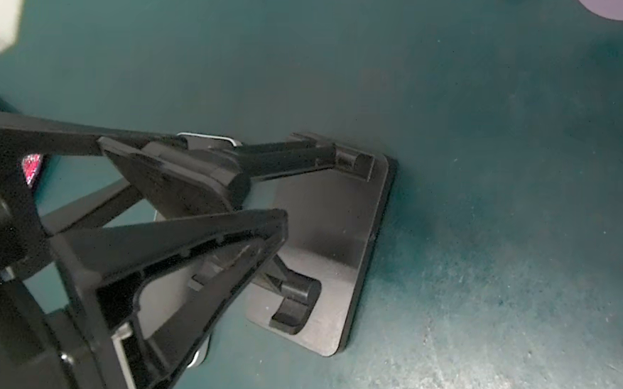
Range to the black stand at x=327, y=245?
A. 300 millimetres B. 162 millimetres
A
Range to pixel x=298, y=121?
A. 207 millimetres B. 339 millimetres C. 555 millimetres
B
Please tell me the depth of pixel x=192, y=152 as seen from the camera.
A. 103 millimetres B. 220 millimetres C. 48 millimetres
B
Could you tell me how far apart the black stand at x=327, y=245 and pixel x=192, y=152 really are?
A. 109 millimetres B. 225 millimetres C. 52 millimetres
A
distance from camera to pixel x=65, y=6?
A. 238 millimetres B. 361 millimetres C. 830 millimetres D. 548 millimetres
D
Which one is deeper in the image, pixel x=229, y=295 or pixel x=416, y=223?
A. pixel x=229, y=295 B. pixel x=416, y=223
B
please estimate depth for pixel x=251, y=233
A. 403 millimetres B. 195 millimetres
B
